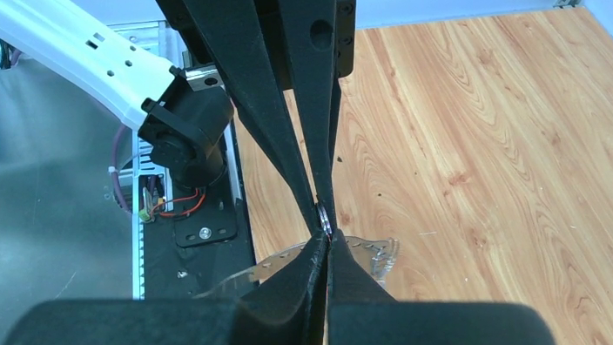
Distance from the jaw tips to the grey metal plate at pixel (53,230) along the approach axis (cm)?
~15.9 cm
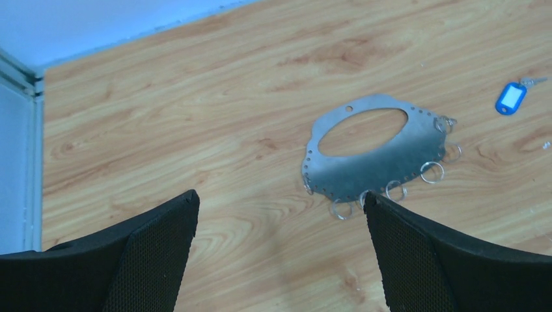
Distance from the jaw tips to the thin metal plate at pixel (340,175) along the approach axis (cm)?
~10.9 cm
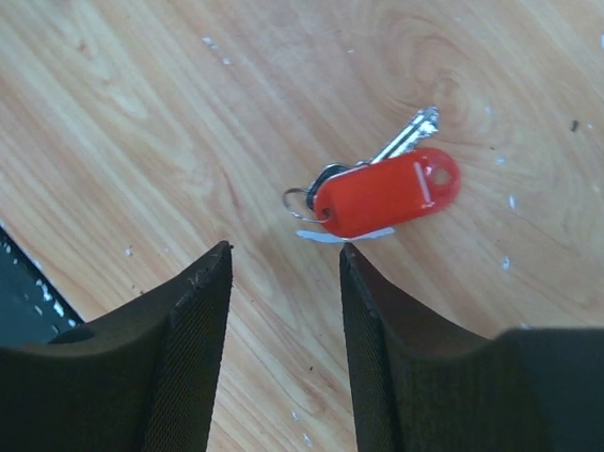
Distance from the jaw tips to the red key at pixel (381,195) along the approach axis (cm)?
~1.6 cm
